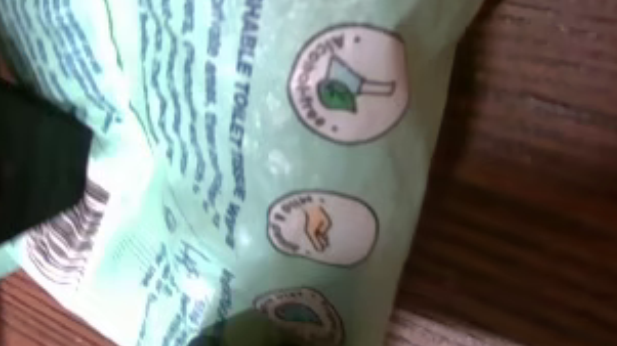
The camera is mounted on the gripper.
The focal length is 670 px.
At what distance from the camera does point (480, 105) appear (centimetres)?
8.7
At what distance from the camera does point (394, 193) appear (centimetres)?
7.3
At what distance from the camera does point (427, 267) appear (centimetres)?
10.0
At what distance from the camera does point (611, 191) appear (centimetres)?
8.4
At what distance from the camera does point (577, 39) appear (centimetres)?
7.9
At what distance from the camera does point (386, 56) appear (centimetres)?
6.4
I'm checking: point (288, 330) further than 6 centimeters from the camera?
Yes
Can you measure point (427, 267) to point (288, 330) (centimetres)?
2.4
